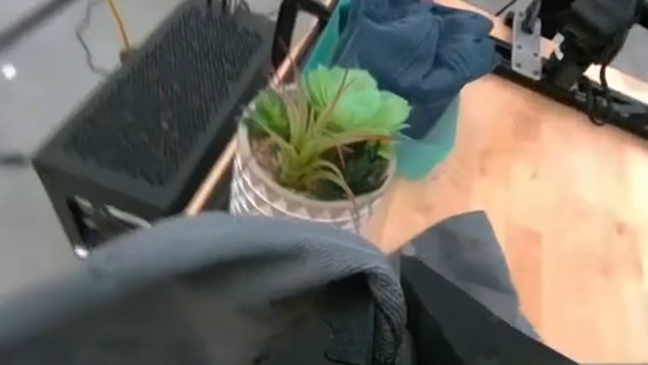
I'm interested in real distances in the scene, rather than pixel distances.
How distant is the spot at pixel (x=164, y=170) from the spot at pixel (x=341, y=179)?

Around 53.9 centimetres

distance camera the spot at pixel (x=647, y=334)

Around 48.2 centimetres

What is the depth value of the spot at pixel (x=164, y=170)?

Around 77.4 centimetres

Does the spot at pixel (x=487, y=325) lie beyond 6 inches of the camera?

No

